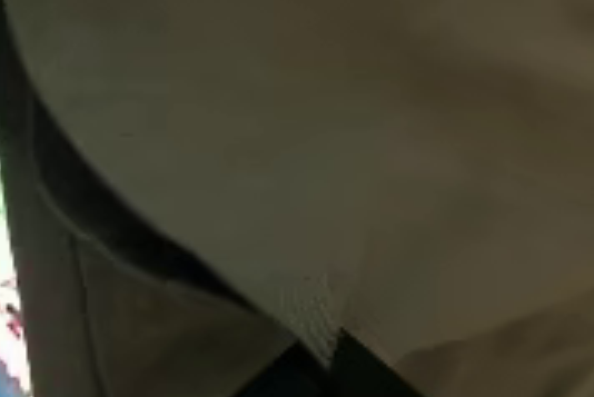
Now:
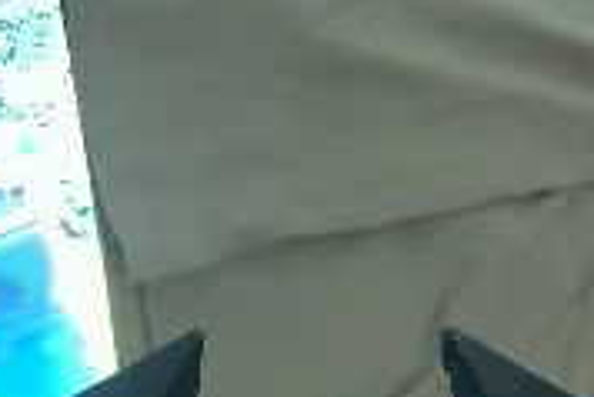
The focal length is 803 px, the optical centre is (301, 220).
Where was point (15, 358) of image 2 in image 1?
out of view
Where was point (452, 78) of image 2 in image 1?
out of view
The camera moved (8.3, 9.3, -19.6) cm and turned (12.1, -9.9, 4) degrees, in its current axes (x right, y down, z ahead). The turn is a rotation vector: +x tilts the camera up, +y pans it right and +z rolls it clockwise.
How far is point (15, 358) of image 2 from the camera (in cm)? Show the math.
In image 1: out of view, so can't triangulate
Estimated depth ≈ 39.5 cm
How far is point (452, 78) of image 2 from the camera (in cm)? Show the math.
In image 1: out of view, so can't triangulate
Estimated depth ≈ 50.7 cm
